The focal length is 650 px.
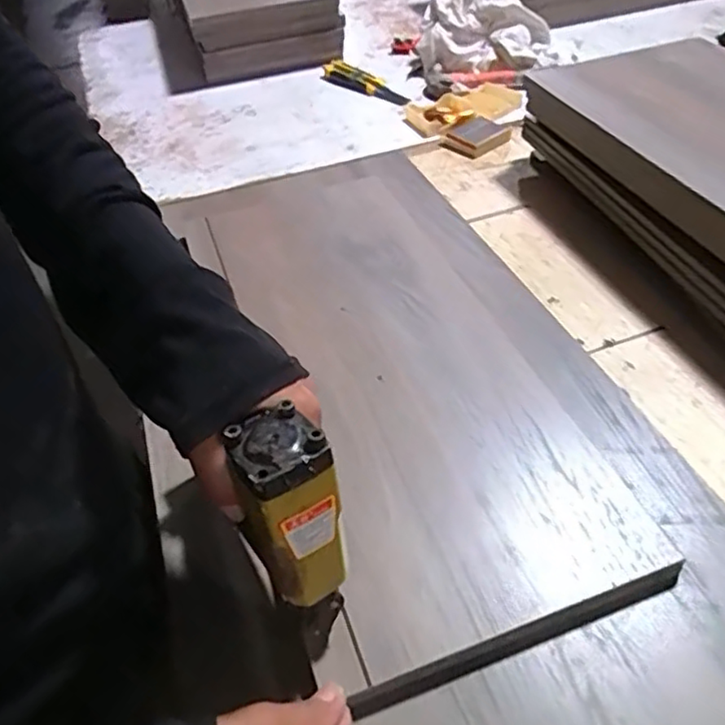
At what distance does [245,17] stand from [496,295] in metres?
0.665

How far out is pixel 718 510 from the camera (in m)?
0.440

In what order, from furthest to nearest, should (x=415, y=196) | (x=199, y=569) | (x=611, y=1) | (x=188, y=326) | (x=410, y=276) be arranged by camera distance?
(x=611, y=1), (x=415, y=196), (x=410, y=276), (x=199, y=569), (x=188, y=326)

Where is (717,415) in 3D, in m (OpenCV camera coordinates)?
(0.276, 0.041, 0.506)

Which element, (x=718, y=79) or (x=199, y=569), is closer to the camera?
(x=199, y=569)

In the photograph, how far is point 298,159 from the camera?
847 mm

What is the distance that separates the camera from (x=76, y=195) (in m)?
0.321

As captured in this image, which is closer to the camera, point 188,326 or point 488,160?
point 188,326

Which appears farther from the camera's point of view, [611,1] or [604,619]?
[611,1]

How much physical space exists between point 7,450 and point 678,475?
0.423 meters

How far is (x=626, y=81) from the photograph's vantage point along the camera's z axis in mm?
703

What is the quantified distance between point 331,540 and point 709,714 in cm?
23.1

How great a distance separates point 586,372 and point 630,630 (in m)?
0.218

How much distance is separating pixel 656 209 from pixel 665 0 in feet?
2.420

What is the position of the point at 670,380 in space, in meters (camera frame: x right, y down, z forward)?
(0.253, 0.014, 0.534)

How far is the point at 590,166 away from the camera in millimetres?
679

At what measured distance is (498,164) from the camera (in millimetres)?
805

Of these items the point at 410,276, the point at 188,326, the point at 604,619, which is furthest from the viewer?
the point at 410,276

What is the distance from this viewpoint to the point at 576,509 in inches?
17.01

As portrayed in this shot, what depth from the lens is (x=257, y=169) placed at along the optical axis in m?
0.834

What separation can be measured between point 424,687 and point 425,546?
8.3 cm

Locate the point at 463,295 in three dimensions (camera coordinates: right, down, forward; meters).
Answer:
(0.095, -0.063, 0.610)

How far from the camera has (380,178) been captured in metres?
0.765
